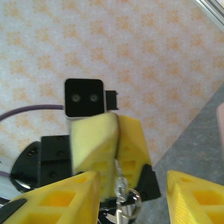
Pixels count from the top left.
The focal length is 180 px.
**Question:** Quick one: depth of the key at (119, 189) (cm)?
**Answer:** 11.6 centimetres.

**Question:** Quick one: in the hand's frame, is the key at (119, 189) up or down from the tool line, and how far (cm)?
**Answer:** It's 2.4 centimetres down.

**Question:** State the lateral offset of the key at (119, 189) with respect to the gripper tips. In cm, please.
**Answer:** 0.9 centimetres left, more or less.

